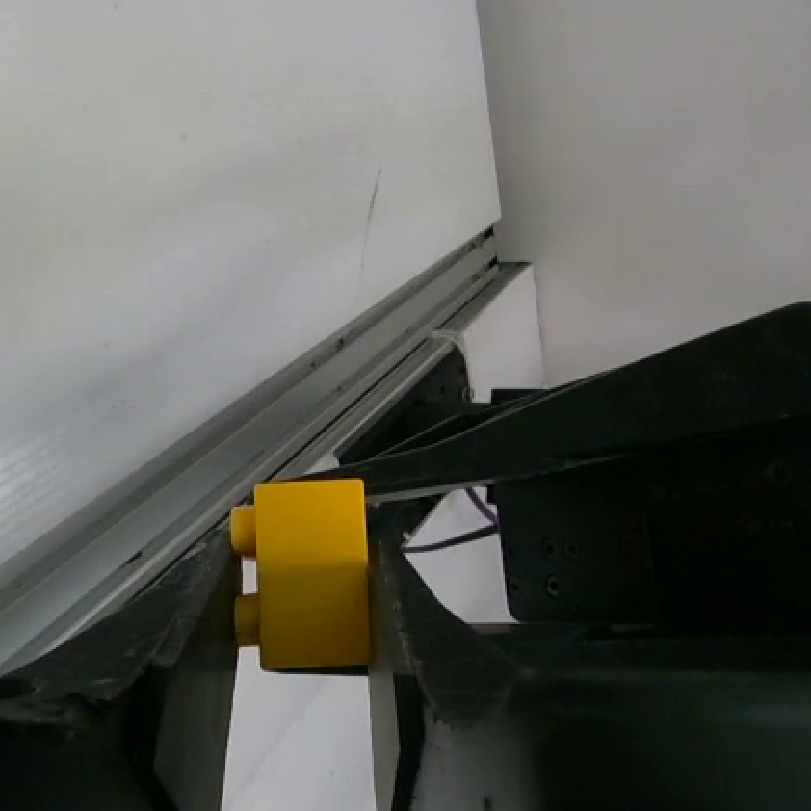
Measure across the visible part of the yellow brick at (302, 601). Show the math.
True size ≈ 3.3 cm
Edges: (296, 482), (307, 671)
Apparent size = √((307 − 296)² + (671 − 482)²) = 189 px
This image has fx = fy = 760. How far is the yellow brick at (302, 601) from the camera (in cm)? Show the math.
Depth = focal length × true size / apparent size = 760 × 3.3 / 189 = 13.3 cm
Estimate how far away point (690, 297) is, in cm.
71.0
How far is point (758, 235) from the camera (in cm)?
65.4
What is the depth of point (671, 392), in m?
0.151
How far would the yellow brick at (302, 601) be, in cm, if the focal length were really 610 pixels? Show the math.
Depth = focal length × true size / apparent size = 610 × 3.3 / 189 = 10.7 cm
